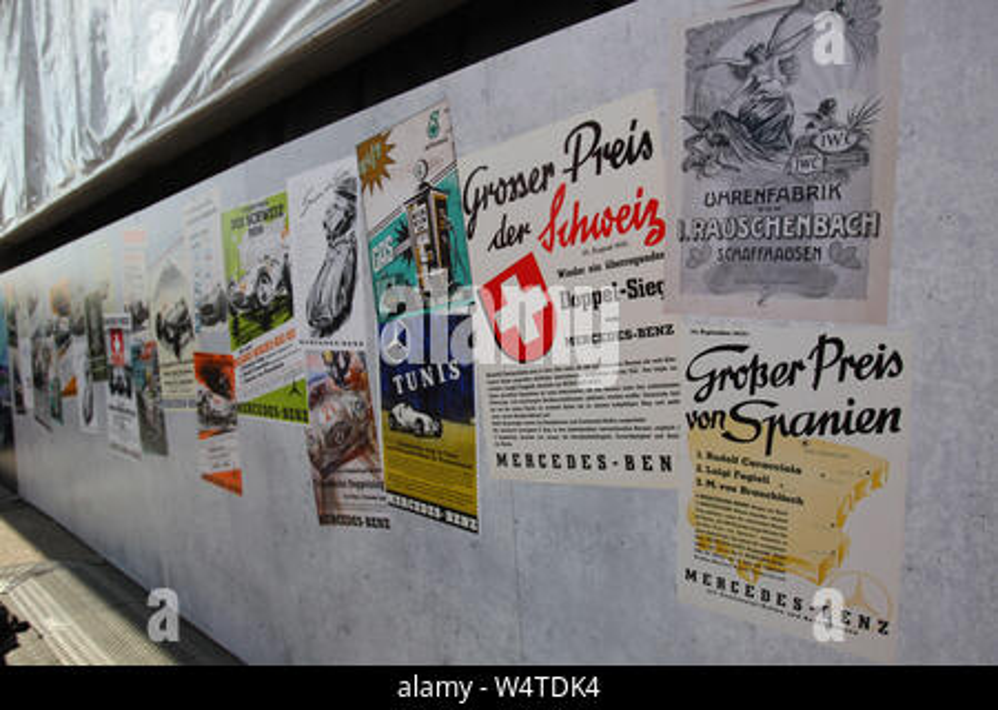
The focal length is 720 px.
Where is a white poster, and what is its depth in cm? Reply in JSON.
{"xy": [575, 300], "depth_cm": 161.5}
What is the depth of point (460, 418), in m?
1.875
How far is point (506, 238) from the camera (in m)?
1.725
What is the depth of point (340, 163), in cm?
217.7
